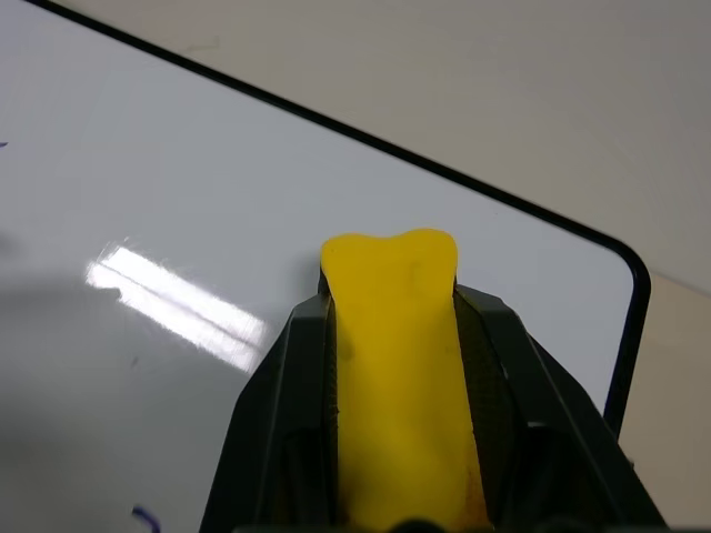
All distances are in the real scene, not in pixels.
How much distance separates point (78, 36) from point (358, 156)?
0.110 meters

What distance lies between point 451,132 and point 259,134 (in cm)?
6.5

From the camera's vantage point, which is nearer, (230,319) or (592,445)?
(592,445)

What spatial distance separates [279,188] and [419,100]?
64mm

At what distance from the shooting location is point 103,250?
0.407ft

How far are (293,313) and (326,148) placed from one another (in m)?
0.071

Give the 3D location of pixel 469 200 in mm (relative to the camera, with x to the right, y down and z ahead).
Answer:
(37, -21, 137)

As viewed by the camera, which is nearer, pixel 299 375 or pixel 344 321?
pixel 299 375

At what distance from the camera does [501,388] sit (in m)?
0.068

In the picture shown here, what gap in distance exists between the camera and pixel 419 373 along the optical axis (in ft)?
0.294

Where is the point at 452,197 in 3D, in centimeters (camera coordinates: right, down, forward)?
(3.2, -2.2, 13.7)

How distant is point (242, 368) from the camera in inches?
4.43

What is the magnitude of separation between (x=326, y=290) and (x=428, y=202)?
0.049 meters

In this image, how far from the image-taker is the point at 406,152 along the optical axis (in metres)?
0.145

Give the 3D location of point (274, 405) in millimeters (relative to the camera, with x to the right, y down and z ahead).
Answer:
(-11, 21, 65)

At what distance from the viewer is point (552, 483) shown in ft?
0.207

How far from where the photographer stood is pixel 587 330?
116 millimetres

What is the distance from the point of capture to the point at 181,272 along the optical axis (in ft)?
0.401

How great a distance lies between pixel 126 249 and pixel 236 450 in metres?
0.085

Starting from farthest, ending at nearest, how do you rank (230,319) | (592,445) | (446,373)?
(230,319) > (446,373) > (592,445)

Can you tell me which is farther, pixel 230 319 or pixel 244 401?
pixel 230 319

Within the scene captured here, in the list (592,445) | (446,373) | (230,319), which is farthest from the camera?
(230,319)

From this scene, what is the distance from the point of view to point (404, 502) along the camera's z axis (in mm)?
80
